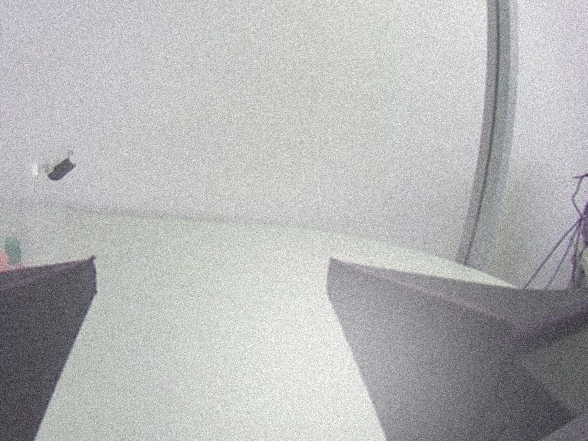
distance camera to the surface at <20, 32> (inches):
23
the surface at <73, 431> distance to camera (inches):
9
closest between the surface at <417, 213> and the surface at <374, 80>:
surface at <374, 80>
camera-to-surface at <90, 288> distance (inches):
4
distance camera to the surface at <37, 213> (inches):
14
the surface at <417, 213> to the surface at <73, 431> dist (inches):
34
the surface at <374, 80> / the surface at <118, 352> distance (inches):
29
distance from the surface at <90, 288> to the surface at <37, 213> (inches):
14
